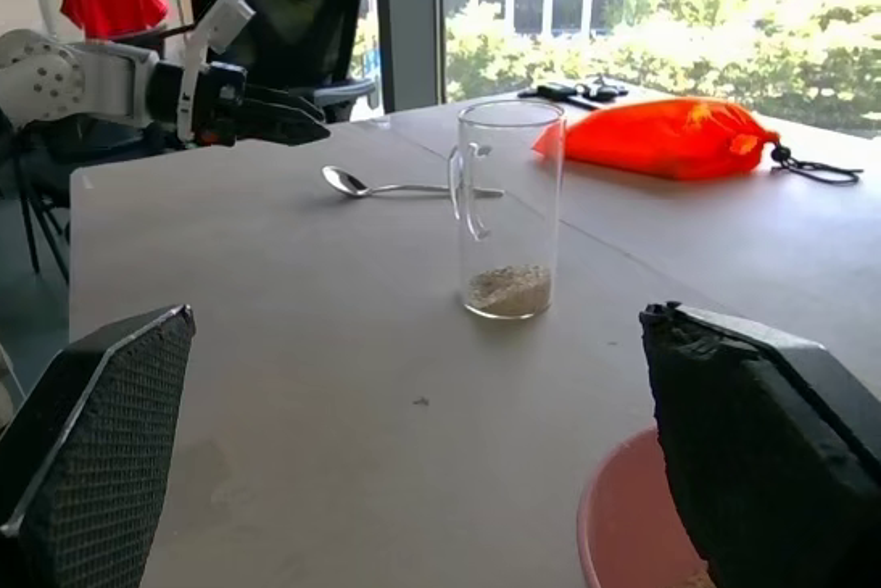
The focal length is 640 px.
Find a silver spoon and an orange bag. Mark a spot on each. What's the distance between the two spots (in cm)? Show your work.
Silver spoon: at (339, 179), depth ≈ 63.7 cm
Orange bag: at (685, 139), depth ≈ 58.5 cm
Difference across the image ≈ 32.0 cm
Depth difference = 63.7 - 58.5 = 5.2 cm
Straight-line distance = sqrt(difference across the image^2 + depth difference^2) = sqrt(32.0^2 + 5.2^2) = 32.4 cm
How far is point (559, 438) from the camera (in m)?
0.319
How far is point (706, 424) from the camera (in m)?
0.078
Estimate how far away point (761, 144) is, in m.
0.585
